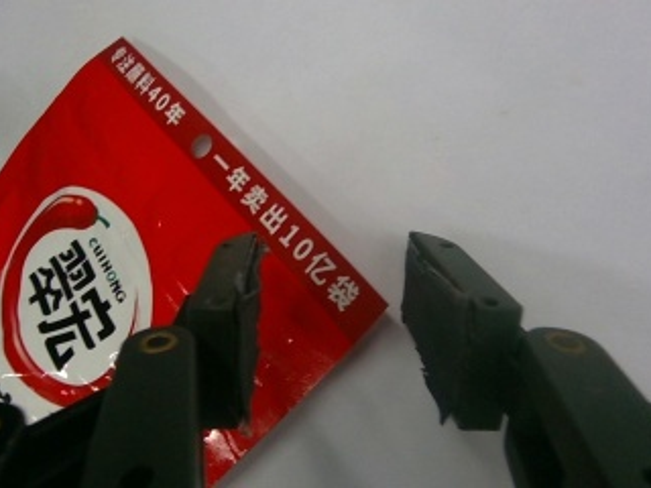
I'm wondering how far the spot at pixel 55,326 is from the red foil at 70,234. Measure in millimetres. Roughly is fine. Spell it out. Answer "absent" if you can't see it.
thirty-two millimetres
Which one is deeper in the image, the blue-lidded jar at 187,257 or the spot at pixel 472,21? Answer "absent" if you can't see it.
absent
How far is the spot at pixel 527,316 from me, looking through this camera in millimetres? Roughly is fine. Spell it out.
one hundred six millimetres
